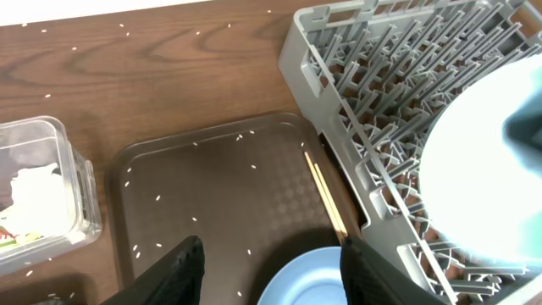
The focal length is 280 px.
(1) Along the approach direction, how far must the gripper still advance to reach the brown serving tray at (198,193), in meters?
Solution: About 0.239 meters.
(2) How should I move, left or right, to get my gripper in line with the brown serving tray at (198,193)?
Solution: Left.
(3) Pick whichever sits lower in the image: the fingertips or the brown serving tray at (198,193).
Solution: The fingertips.
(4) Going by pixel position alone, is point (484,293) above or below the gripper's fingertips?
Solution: Below.
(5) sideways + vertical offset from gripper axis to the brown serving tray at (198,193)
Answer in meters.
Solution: Left by 0.101 meters, then down by 0.141 meters.
